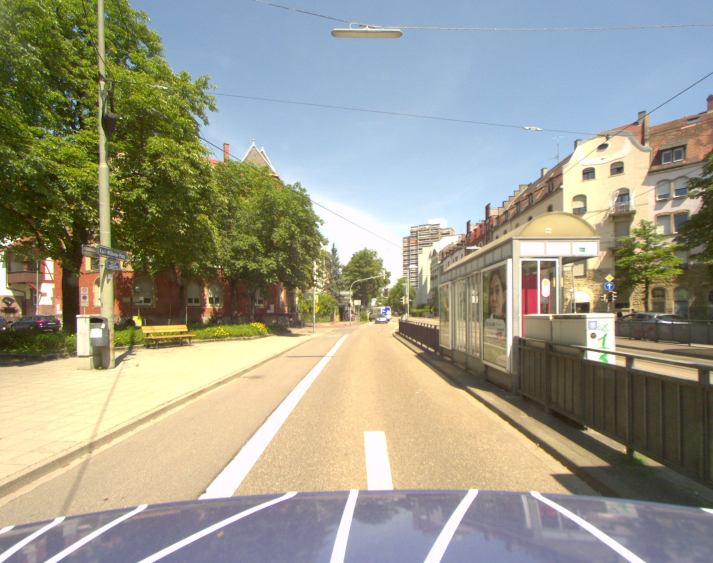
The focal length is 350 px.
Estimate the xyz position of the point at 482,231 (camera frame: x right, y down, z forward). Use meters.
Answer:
(23.86, -9.16, 67.86)

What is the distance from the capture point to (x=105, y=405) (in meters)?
5.88

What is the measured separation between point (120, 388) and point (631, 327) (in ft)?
63.6

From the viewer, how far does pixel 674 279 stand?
33.9 meters

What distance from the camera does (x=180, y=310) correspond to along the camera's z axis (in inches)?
1226

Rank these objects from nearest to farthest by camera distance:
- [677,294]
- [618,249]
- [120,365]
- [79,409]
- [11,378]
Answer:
[79,409], [11,378], [120,365], [677,294], [618,249]

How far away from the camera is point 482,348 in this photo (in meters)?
6.77

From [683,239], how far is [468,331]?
2338 cm

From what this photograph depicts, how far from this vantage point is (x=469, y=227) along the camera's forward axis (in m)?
75.3

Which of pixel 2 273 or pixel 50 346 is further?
pixel 2 273

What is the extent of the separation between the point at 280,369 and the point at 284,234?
471 inches

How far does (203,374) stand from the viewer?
888 centimetres

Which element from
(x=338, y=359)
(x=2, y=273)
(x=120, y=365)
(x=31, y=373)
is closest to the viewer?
(x=31, y=373)

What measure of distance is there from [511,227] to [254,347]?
4847cm

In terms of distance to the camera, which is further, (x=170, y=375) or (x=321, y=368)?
(x=321, y=368)

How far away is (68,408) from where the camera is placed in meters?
5.58

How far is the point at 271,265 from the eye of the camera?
20880 millimetres

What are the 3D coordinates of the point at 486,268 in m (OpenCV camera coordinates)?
(2.51, -0.22, 6.85)

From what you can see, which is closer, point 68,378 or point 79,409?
point 79,409

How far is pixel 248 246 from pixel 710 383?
63.6 ft

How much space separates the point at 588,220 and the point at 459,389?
40.0 meters

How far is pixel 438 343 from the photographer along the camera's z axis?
10903mm

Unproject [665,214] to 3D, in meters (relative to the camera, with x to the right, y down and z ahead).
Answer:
(29.79, -6.34, 34.83)
